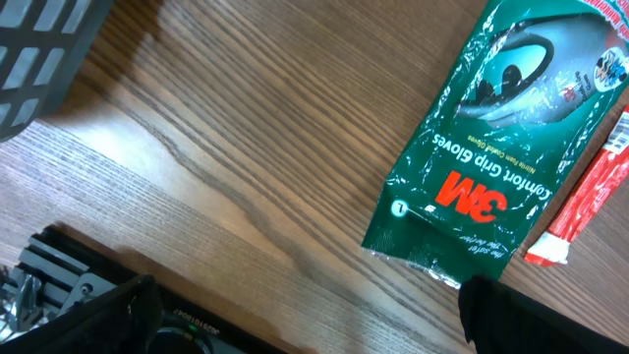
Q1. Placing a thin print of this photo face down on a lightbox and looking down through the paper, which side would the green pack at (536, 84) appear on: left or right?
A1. left

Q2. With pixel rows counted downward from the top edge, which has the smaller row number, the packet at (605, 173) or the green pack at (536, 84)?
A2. the green pack

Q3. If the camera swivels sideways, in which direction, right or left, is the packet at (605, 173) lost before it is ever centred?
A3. left

